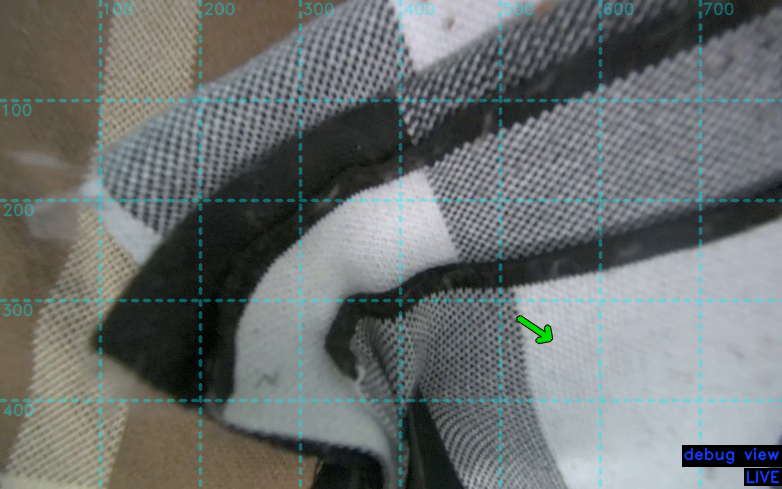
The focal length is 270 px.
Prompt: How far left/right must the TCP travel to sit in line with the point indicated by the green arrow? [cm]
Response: 4.5 to the right

